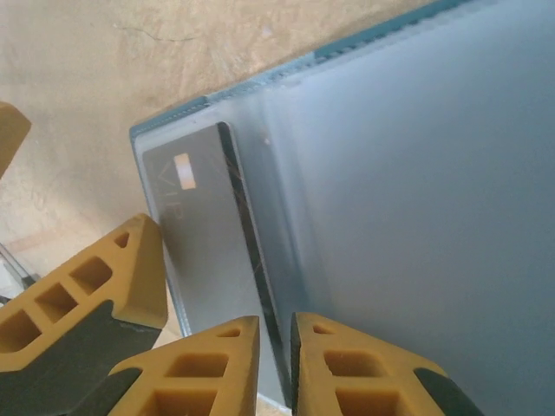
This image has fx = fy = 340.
Compute the depth of point x=173, y=206 in camera coordinates. Roughly is fine. Tell me briefly.
=> Roughly 13 centimetres from the viewpoint.
Work out how far point x=144, y=205 is from the camera's viewpoint. Roughly is fine. Tell me briefly.
=> Roughly 16 centimetres from the viewpoint.
Depth check: which is nearer the camera, point x=504, y=357 or point x=276, y=356? Tell me briefly.
=> Looks like point x=504, y=357.
So how far away from us is point x=313, y=308 in this picture? Roughly is fine. Tell me briefly.
=> It's roughly 10 centimetres from the lens.
Which is the closer of the two, point x=320, y=285 or point x=415, y=35? Tell me briefly.
=> Point x=415, y=35 is the nearer one.
